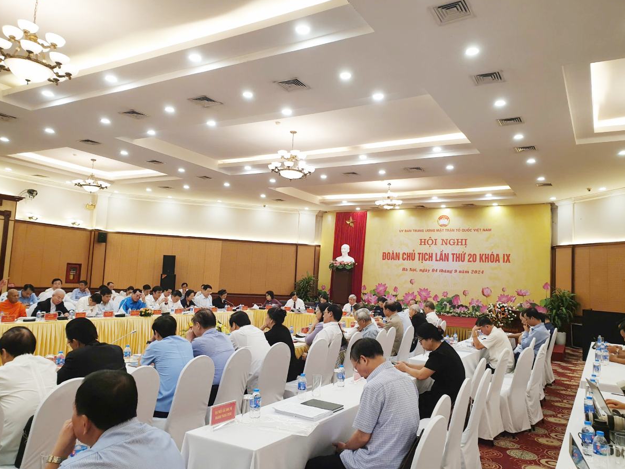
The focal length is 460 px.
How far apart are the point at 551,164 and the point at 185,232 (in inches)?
425

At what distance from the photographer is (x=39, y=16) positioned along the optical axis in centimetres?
508

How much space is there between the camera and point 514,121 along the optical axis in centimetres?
629

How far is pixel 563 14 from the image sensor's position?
383 centimetres

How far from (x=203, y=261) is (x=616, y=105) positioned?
38.5 feet

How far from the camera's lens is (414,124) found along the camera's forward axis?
756 cm

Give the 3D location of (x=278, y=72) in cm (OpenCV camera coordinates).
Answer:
(-39, -186, 520)

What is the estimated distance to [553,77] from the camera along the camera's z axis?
495cm

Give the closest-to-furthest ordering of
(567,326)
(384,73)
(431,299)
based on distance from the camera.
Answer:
(384,73), (567,326), (431,299)

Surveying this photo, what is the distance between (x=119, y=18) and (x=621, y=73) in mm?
5981

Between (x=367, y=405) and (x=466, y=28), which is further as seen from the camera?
(x=466, y=28)

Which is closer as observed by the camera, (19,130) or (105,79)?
(105,79)

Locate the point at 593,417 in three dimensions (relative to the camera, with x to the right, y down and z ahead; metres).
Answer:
(1.66, 1.08, 2.70)

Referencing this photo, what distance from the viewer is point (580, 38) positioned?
419 cm

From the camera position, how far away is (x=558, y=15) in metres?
3.84

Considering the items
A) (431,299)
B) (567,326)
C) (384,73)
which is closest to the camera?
(384,73)

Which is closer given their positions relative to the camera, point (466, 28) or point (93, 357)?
point (93, 357)

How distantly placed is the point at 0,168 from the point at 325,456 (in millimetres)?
11895

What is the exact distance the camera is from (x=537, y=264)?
12.3 meters

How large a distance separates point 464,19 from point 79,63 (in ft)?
16.2

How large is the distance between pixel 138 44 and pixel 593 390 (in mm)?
5739

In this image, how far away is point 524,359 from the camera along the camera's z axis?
4890 millimetres

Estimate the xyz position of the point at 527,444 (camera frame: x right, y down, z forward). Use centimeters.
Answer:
(222, 217, 472)
